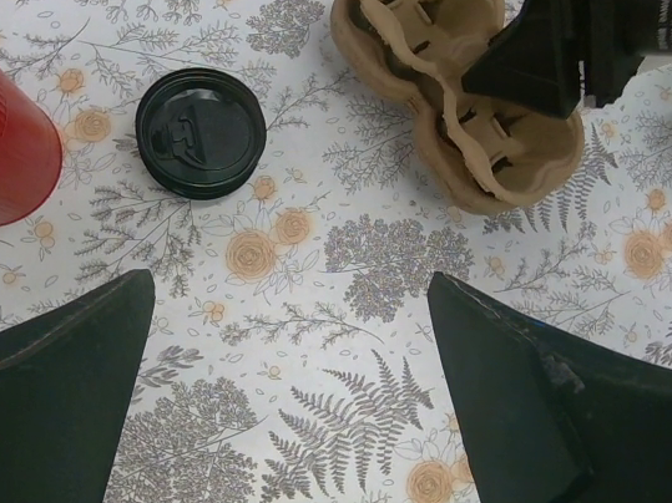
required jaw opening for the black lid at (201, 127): 9.2 cm.
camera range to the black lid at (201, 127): 36.1 cm.
